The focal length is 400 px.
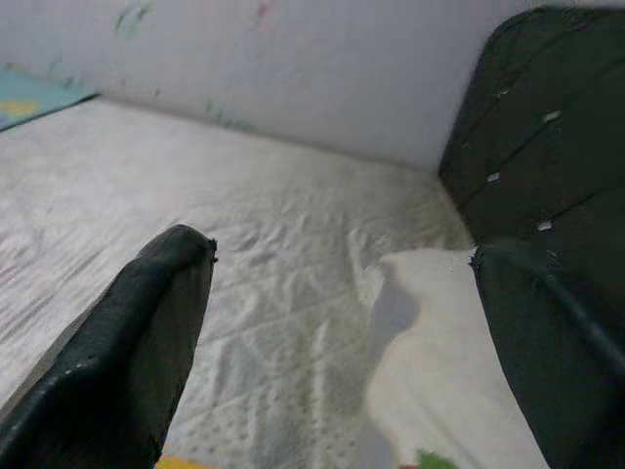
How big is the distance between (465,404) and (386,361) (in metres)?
0.109

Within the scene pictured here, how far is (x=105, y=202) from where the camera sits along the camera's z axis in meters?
0.848

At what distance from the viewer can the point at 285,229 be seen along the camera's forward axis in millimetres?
900

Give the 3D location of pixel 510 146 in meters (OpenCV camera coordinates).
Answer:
(0.455, -0.199, 0.930)

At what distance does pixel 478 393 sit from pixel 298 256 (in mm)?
475

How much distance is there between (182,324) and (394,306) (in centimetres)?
52.2

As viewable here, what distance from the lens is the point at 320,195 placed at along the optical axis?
108.5 cm

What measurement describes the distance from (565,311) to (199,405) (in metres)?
0.510

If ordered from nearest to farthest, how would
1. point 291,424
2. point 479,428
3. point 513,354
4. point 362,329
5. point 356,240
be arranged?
point 513,354 → point 479,428 → point 291,424 → point 362,329 → point 356,240

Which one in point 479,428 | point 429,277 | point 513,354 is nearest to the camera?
point 513,354

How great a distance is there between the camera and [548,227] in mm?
738

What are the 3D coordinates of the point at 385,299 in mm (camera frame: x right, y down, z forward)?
(107, 103, 607)

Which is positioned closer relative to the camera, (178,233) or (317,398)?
(178,233)

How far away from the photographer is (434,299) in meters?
0.538

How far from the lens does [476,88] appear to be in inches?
47.26

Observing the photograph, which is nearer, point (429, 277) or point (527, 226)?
point (429, 277)

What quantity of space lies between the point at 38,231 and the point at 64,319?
0.250 m

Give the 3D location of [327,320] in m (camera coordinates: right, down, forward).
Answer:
(0.022, 0.152, 0.678)

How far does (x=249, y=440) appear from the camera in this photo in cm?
47.5

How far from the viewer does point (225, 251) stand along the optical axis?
78.5cm

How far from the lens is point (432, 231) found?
1033 mm

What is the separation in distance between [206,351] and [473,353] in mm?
356

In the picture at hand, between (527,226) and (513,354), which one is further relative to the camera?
(527,226)
